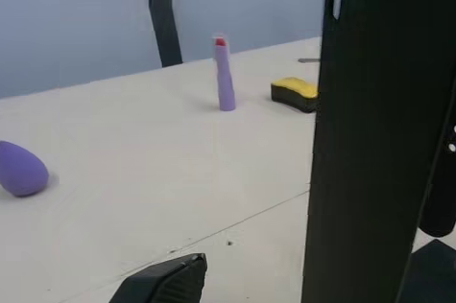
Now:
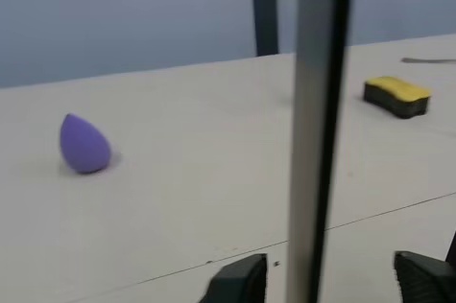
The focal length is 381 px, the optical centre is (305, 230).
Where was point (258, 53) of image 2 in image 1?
[163, 64]
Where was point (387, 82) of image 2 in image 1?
[291, 82]
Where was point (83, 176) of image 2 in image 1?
[23, 199]
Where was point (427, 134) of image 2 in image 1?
hidden
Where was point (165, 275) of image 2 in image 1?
[134, 268]
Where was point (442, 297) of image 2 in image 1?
on the gripper
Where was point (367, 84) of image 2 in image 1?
[273, 86]
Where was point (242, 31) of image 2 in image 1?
[143, 43]
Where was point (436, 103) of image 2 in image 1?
hidden
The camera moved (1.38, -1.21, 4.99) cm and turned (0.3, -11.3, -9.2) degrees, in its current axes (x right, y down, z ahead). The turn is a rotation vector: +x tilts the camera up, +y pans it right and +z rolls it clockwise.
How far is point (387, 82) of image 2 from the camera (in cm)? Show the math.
In image 1: (291, 82)
Lens distortion: small
With the camera's turn undone = (291, 82) rotated by (-0.3, 11.3, 9.2) degrees = (391, 87)
Shift in y = 87 - 82 = 5 px, too small to triangulate
Estimated depth ≈ 39.2 cm
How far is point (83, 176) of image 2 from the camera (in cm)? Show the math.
In image 1: (23, 199)
Lens distortion: small
With the camera's turn undone = (23, 199) rotated by (-0.3, 11.3, 9.2) degrees = (133, 170)
Shift in x = 133 - 83 = 50 px
Pixels from centre = 133 - 305 = -172 px
Depth = (focal length * move right - pixels from centre * move ahead) / shift = (381 * 1.38 - (-172) * 4.99) / 50 = (525.78 - (-858.28)) / 50 = 1384.06 / 50 = 27.7 cm
